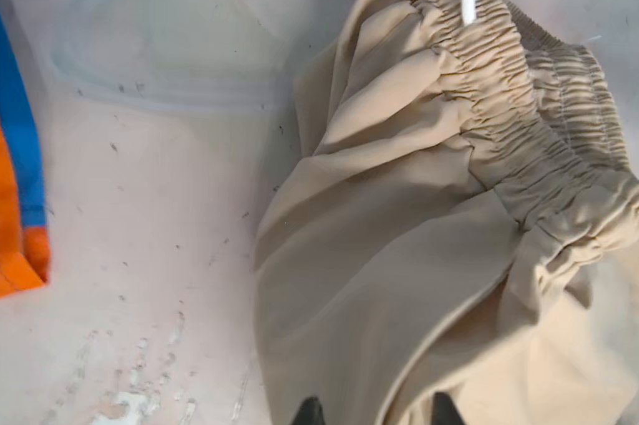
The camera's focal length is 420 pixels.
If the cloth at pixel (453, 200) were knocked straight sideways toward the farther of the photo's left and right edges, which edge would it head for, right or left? Left
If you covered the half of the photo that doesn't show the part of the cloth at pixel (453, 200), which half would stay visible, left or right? Right
